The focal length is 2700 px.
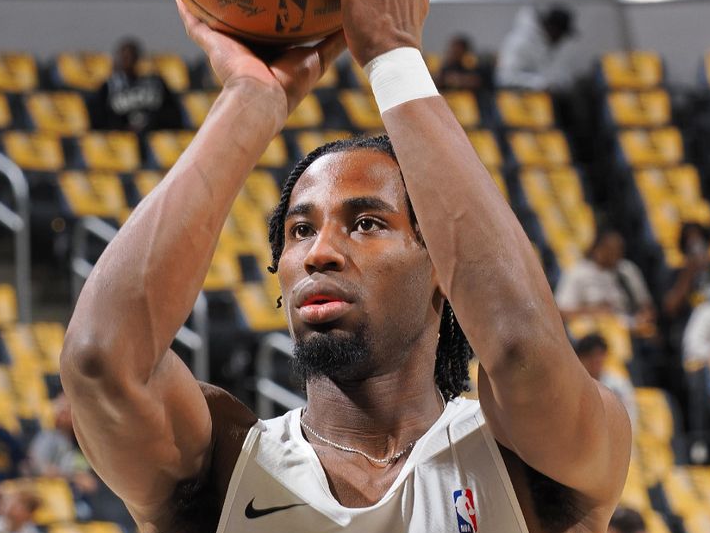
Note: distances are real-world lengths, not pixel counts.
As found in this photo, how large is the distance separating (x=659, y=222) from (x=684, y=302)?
218 cm

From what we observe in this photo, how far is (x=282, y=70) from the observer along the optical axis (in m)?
4.62

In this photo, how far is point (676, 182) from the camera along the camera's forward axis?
21.2m

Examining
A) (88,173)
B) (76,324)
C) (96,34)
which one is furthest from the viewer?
(96,34)

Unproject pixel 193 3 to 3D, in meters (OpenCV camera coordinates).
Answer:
(-0.28, -0.46, 4.68)

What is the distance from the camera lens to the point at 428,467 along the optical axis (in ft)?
15.2

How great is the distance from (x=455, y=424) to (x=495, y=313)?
780mm

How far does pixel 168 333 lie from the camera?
4082 millimetres

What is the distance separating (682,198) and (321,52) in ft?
53.9

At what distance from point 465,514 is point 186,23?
101 cm

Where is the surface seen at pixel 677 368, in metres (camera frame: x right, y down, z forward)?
(2.14, 0.68, 17.91)

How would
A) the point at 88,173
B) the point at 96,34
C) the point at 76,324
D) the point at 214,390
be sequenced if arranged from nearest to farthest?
the point at 76,324, the point at 214,390, the point at 88,173, the point at 96,34

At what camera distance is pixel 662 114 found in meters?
22.7

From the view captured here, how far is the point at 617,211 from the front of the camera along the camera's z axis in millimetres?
21516

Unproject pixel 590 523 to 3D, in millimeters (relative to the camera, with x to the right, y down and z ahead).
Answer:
(396, 432, 4545)

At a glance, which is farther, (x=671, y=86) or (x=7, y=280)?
(x=671, y=86)

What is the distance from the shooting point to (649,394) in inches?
637

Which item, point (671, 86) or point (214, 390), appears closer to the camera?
point (214, 390)

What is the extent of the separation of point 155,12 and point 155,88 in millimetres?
3491

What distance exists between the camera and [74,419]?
418 cm

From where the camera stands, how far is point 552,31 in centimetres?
2310

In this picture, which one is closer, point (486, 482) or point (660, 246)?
point (486, 482)

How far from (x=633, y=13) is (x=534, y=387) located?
2159 cm
